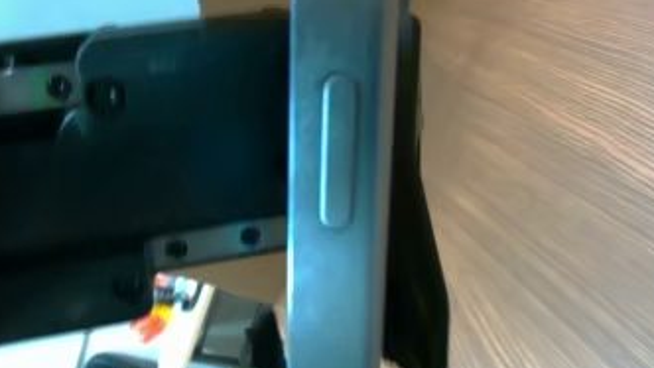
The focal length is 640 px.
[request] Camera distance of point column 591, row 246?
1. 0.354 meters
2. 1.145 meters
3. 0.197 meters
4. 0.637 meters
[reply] 1. 0.354 meters
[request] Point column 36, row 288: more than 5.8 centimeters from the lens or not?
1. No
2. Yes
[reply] 2. Yes
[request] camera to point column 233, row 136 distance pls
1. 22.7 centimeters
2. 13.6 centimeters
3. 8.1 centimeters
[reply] 2. 13.6 centimeters
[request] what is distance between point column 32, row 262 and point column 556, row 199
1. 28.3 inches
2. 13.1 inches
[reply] 2. 13.1 inches
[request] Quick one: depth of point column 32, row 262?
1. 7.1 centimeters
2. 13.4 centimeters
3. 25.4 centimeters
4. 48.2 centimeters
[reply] 2. 13.4 centimeters
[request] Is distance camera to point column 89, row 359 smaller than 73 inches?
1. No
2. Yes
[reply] 1. No
